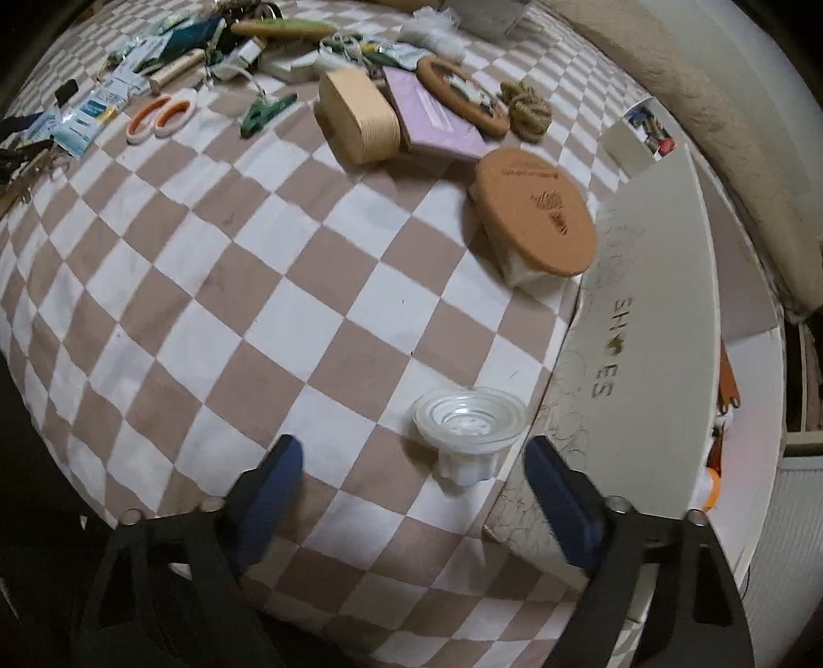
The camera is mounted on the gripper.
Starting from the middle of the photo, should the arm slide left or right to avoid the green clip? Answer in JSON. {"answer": "right"}
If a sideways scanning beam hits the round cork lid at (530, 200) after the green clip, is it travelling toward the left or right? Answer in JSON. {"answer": "right"}
